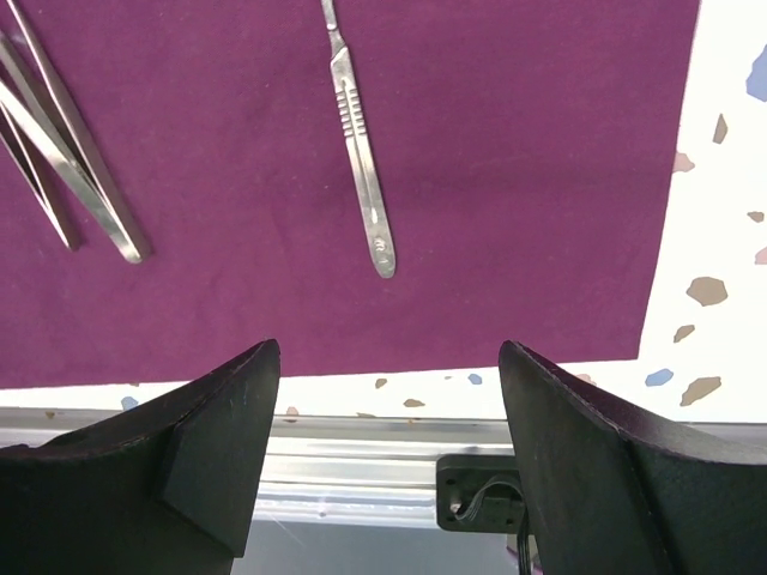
> How far ahead of the fingertips, in the direction they point, is the thin silver instrument @ [49, 120]?
A: 4.5 inches
B: 8.1 inches
A: 4.5 inches
> What's the lateral misalignment of the thin silver instrument @ [49, 120] relative to the jaws?
A: left 6.1 inches
B: right 6.1 inches
A: left 6.1 inches
> side-to-side offset of the cloth @ [523, 119] from fingertips
A: right 2.2 inches
B: left 2.2 inches
A: right 2.2 inches
